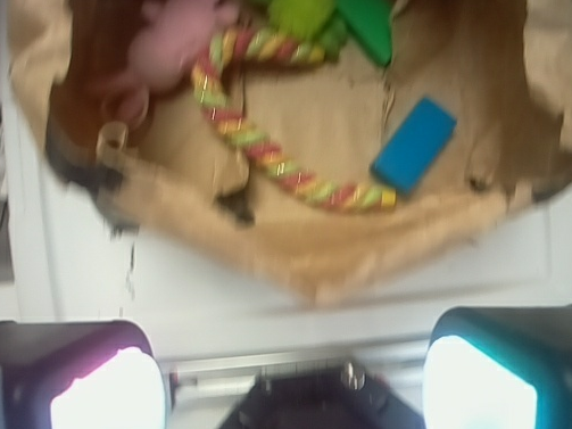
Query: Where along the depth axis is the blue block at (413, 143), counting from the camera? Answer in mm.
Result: 255 mm
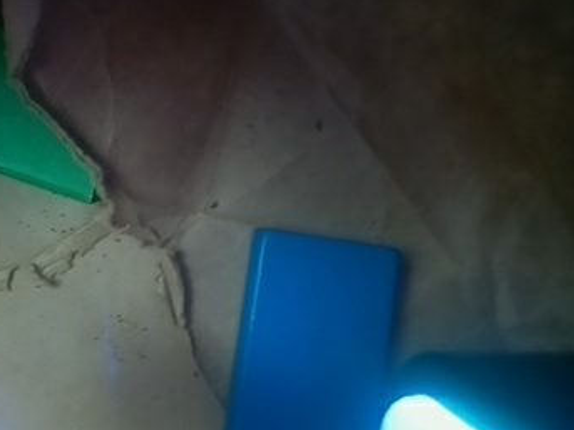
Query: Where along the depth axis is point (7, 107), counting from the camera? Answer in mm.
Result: 106 mm
